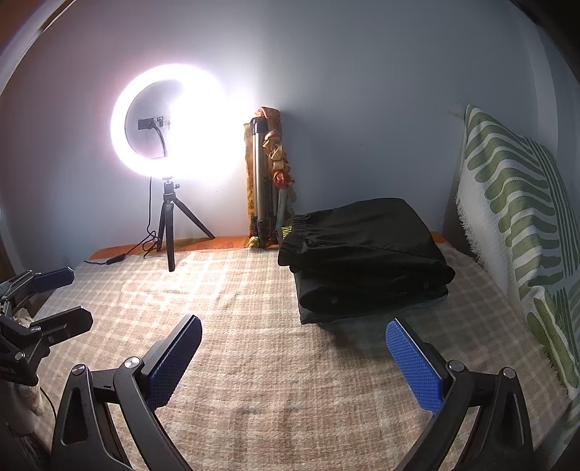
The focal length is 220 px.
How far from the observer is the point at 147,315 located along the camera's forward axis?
0.322m

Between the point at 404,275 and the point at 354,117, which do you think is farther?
the point at 354,117

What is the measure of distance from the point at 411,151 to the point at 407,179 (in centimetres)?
7.7

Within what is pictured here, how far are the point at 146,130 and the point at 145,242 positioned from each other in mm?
355

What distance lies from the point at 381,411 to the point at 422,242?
9.31 inches

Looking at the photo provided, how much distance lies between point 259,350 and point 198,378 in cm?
9.1

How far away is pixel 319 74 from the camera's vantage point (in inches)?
15.61

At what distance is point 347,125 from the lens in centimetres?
46.0

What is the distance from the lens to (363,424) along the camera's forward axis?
0.174m

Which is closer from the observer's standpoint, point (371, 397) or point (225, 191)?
point (371, 397)

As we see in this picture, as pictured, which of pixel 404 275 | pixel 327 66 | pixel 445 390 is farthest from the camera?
pixel 327 66

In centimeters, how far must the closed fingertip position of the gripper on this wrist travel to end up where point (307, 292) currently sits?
15.2

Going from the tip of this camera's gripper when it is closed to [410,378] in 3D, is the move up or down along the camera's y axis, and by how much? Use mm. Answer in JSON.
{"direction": "down", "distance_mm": 18}

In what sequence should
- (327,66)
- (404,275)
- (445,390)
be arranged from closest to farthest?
(445,390)
(404,275)
(327,66)

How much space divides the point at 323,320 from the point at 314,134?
40.8 centimetres

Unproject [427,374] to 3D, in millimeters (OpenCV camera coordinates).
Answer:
(50, 46, 62)

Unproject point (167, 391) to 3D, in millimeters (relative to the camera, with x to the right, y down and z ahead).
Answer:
(-49, 55, 63)

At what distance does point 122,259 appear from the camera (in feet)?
1.639

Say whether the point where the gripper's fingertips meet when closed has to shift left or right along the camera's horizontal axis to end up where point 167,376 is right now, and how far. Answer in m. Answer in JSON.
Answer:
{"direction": "left", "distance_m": 0.050}

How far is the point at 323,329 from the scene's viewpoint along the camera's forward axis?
11.90 inches

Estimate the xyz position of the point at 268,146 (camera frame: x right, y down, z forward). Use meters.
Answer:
(-0.052, -0.216, 0.428)

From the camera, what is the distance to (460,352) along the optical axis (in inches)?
9.04

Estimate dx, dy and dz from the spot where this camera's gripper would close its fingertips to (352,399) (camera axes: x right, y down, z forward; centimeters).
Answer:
(6.5, 13.2, 7.4)

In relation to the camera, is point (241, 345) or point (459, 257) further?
point (459, 257)

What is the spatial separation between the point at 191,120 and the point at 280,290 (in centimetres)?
44.7

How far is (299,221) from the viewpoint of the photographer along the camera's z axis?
43.3cm

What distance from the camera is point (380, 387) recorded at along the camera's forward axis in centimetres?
21.2
